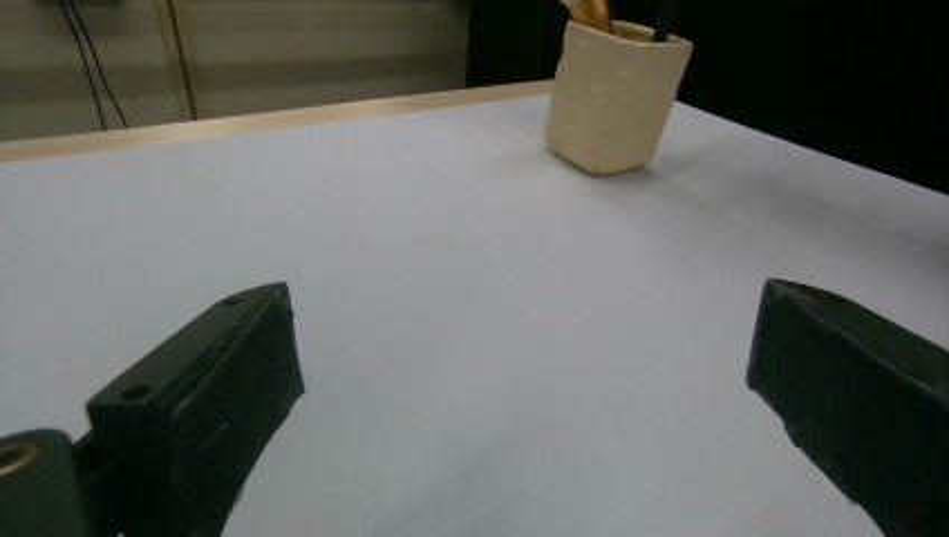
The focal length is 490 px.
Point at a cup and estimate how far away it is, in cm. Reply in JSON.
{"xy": [621, 72], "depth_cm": 36.0}
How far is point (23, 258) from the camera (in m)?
0.241
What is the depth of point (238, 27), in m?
1.297
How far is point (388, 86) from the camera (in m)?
1.652
